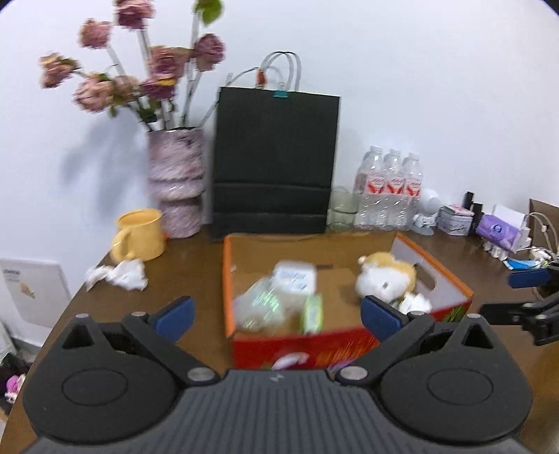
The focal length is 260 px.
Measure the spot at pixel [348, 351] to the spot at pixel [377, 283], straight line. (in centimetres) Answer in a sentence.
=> In the real scene, the spot at pixel [348, 351] and the spot at pixel [377, 283] are separated by 11.7 cm, point to point.
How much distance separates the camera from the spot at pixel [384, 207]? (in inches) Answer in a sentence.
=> From where the picture was taken, the spot at pixel [384, 207] is about 26.1 in away.
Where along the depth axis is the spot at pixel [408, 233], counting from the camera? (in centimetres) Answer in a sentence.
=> The distance from the camera to the spot at pixel [408, 233] is 67.7 cm.
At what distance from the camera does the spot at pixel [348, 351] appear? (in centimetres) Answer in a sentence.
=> Relative to the camera, the spot at pixel [348, 351] sits at a depth of 25.7 cm.
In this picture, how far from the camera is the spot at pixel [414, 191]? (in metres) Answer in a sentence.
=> In this image, the depth of the spot at pixel [414, 191] is roughly 0.641 m.
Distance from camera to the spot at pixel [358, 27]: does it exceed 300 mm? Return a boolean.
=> True
